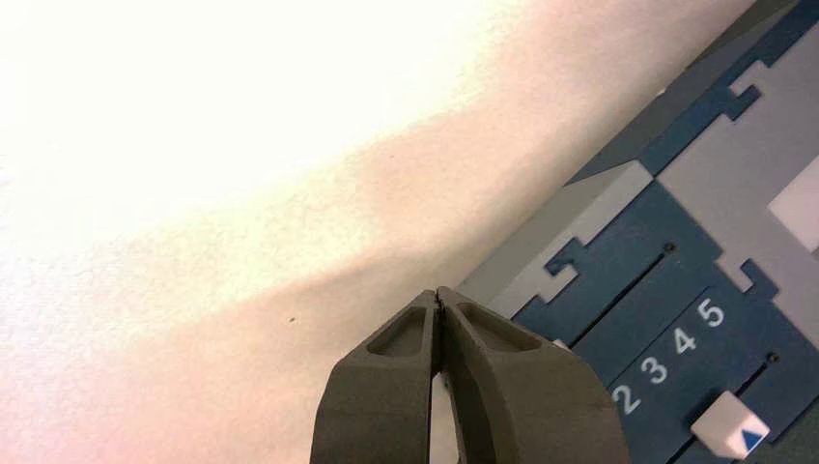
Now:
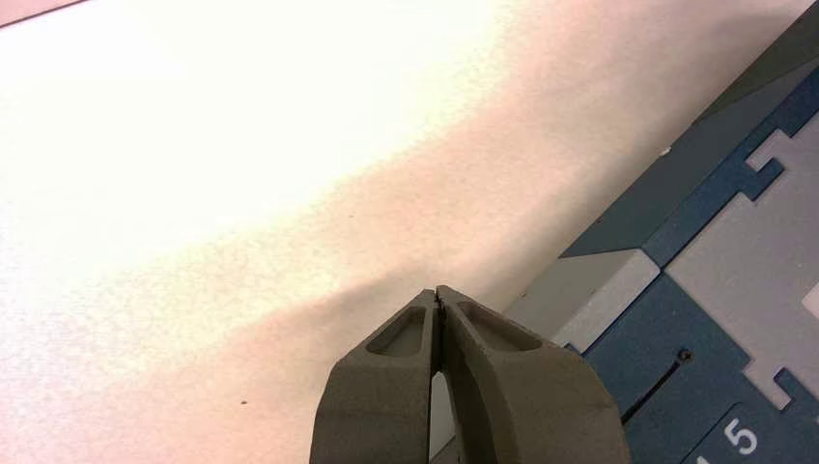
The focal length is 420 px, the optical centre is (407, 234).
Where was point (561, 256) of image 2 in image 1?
[566, 185]
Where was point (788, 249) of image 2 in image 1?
[760, 162]
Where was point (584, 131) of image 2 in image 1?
[591, 77]
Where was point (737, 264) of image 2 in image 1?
[717, 174]
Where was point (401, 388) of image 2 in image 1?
on the gripper
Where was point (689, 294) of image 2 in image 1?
[675, 197]
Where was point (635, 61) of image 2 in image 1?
[641, 12]
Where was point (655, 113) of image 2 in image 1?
[656, 61]
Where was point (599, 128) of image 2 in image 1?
[605, 74]
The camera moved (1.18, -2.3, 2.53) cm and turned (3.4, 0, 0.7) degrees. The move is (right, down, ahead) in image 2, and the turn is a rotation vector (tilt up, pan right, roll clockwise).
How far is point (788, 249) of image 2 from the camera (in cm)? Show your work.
Same point in image 1: (760, 162)
Lens distortion: small
With the camera's turn undone = (760, 162) rotated by (-3.4, 0, -0.7) degrees = (756, 183)
Shift in y = 183 - 249 = -66 px
Pixels from centre = 183 - 234 = -51 px
Depth = (focal length * move down - pixels from centre * move ahead) / shift = (420 * (-2.3) - (-51) * 2.53) / (-66) = (-966 - (-129.03)) / (-66) = -836.97 / (-66) = 12.7 cm
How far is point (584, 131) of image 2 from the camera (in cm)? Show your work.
Same point in image 1: (591, 77)
Lens distortion: small
With the camera's turn undone = (591, 77) rotated by (-3.4, 0, -0.7) degrees = (586, 103)
Shift in y = 103 - 131 = -28 px
Pixels from centre = 103 - 234 = -131 px
Depth = (focal length * move down - pixels from centre * move ahead) / shift = (420 * (-2.3) - (-131) * 2.53) / (-28) = (-966 - (-331.43)) / (-28) = -634.57 / (-28) = 22.7 cm
